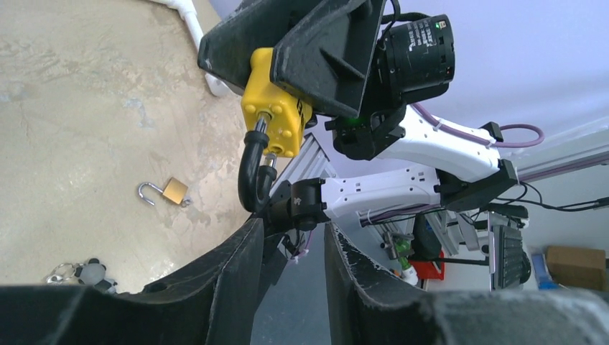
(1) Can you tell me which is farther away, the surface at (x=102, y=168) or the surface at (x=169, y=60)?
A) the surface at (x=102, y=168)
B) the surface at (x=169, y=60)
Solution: B)
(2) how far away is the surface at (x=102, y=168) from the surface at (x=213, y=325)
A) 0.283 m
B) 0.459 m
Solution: B)
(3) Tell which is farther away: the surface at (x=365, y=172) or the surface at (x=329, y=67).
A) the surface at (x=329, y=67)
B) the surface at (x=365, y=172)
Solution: B)
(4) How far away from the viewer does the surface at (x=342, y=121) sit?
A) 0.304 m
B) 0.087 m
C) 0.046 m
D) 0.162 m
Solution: A)
